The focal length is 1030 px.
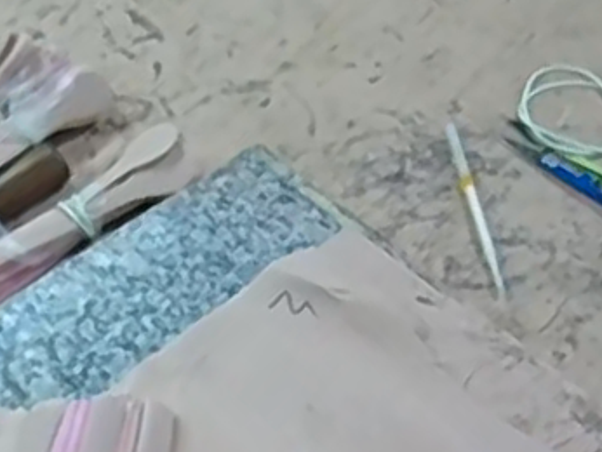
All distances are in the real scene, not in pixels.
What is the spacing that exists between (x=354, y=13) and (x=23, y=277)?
28.5 cm

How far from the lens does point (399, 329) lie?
1.597ft

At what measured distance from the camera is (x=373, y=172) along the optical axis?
0.588 m

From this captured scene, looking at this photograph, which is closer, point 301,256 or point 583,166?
point 301,256

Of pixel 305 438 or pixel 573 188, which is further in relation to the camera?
pixel 573 188

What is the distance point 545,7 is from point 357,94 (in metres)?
0.143

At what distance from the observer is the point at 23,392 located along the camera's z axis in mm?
488

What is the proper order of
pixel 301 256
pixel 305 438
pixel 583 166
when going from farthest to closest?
pixel 583 166 > pixel 301 256 > pixel 305 438

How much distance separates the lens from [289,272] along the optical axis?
51.4 cm

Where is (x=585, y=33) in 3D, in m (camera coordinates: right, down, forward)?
(0.180, -0.122, 0.647)

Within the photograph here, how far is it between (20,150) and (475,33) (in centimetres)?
29.0

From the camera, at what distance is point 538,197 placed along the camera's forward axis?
1.863 feet

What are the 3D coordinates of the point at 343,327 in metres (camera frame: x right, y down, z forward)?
(0.020, 0.048, 0.490)

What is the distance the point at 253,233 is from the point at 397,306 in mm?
92

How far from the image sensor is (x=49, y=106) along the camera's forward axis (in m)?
0.598

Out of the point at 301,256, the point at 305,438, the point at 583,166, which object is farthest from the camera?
the point at 583,166

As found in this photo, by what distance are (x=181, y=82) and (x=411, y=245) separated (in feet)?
0.635

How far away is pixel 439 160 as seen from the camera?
23.20 inches

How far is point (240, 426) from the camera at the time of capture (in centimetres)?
46.2

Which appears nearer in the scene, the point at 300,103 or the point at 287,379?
the point at 287,379

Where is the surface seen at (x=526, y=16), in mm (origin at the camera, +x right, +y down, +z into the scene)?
(146, -136, 663)

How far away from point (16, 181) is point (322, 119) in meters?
0.180

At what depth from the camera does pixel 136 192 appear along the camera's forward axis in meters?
0.564
